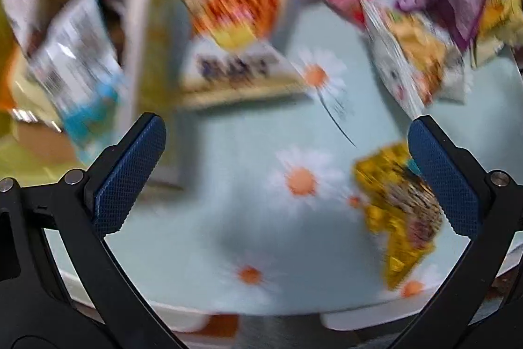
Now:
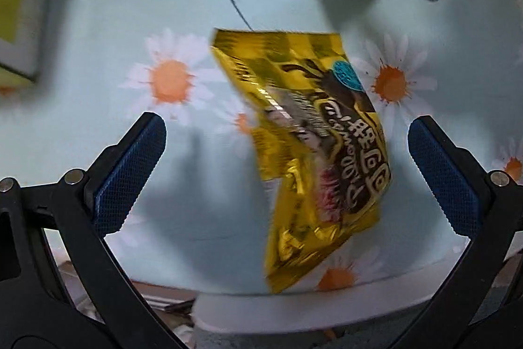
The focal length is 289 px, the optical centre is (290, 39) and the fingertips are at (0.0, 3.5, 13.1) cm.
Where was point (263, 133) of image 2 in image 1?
[372, 207]
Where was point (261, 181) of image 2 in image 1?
[370, 234]
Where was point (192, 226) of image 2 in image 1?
[325, 268]
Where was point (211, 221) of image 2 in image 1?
[337, 263]
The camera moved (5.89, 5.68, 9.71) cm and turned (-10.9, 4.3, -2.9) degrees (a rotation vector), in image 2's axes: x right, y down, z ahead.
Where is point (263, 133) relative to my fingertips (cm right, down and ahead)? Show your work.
Match in image 1: (372, 207)
Lens distortion: too large to triangulate
Estimated depth ~ 13.4 cm
Right of the camera = (x - centre x) * depth / focal length = (263 - 290) * 13.4 / 289 = -1.3 cm
Down from the camera = (y - centre y) * depth / focal length = (133 - 39) * 13.4 / 289 = 4.4 cm
Offset = (right, down, depth) - fingertips = (-1.3, 4.4, 13.4) - (0.0, 3.5, 13.1) = (-1.3, 0.9, 0.3) cm
Is that point where the fingertips would close? maybe
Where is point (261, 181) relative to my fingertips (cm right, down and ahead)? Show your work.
Match in image 1: (370, 234)
Lens distortion: too large to triangulate
Estimated depth ~ 14.9 cm
Right of the camera ~ -1.7 cm
Down from the camera ~ 8.0 cm
Offset = (right, down, depth) - fingertips = (-1.7, 8.0, 14.9) - (0.0, 3.5, 13.1) = (-1.7, 4.5, 1.8) cm
Is that point where the fingertips would close? no
